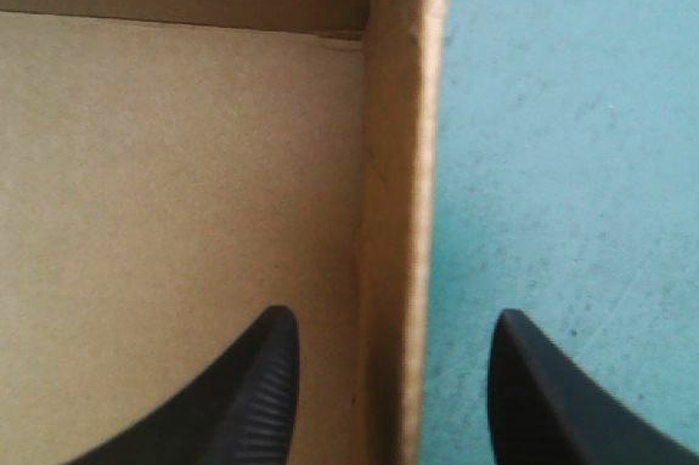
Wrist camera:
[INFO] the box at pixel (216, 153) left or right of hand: left
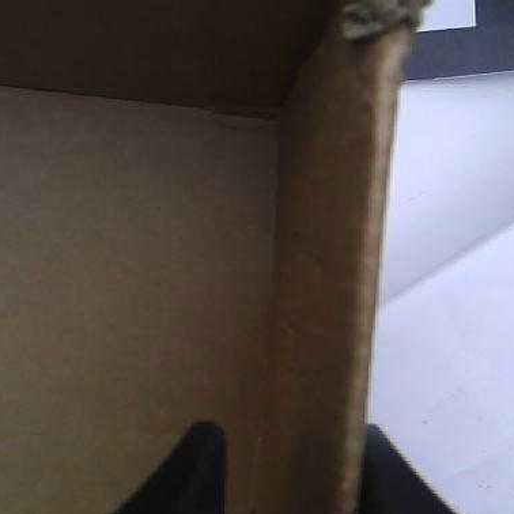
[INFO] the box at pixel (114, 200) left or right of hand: left
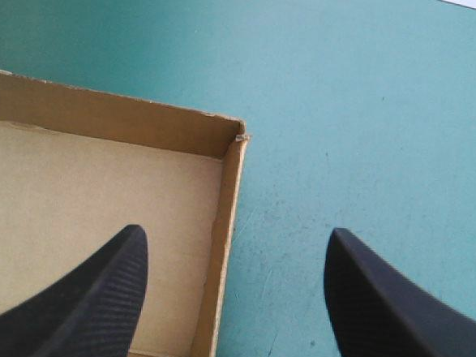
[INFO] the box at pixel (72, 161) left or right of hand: left
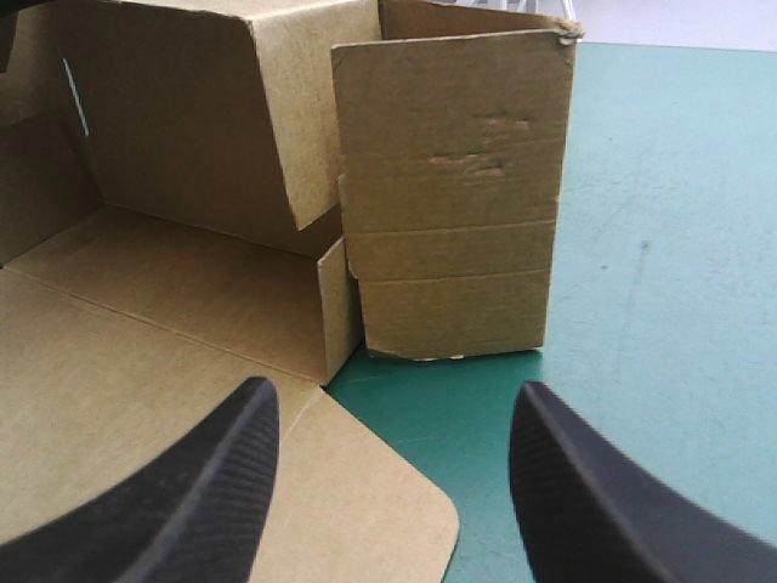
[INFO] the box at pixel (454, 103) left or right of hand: right
